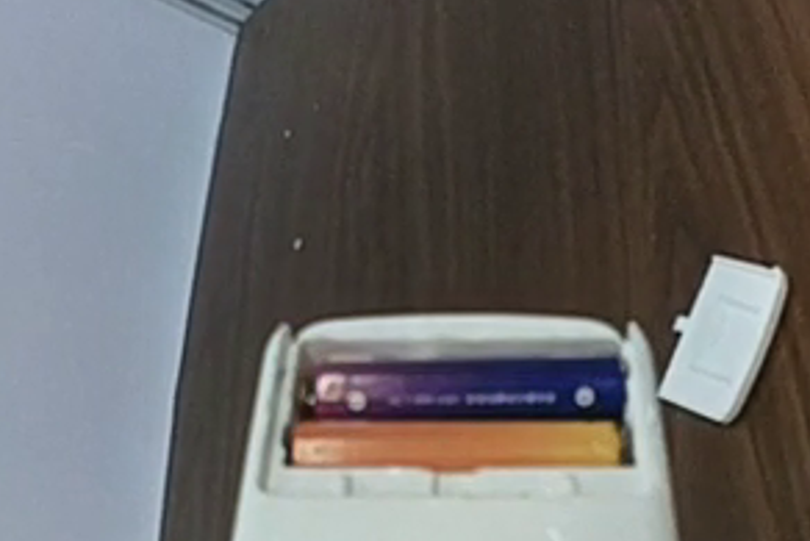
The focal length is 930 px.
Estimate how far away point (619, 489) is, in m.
0.11
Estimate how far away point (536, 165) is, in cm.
38.0
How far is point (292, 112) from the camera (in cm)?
62.1
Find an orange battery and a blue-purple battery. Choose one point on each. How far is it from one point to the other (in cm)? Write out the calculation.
Orange battery: at (345, 445), depth ≈ 12.0 cm
Blue-purple battery: at (389, 389), depth ≈ 12.7 cm
Difference in the image plane ≈ 0.9 cm
Depth difference = 12.7 − 12.0 = 0.7 cm
Total distance = √(difference in the image plane² + depth difference²) = √(0.9² + 0.7²) = 1.1 cm
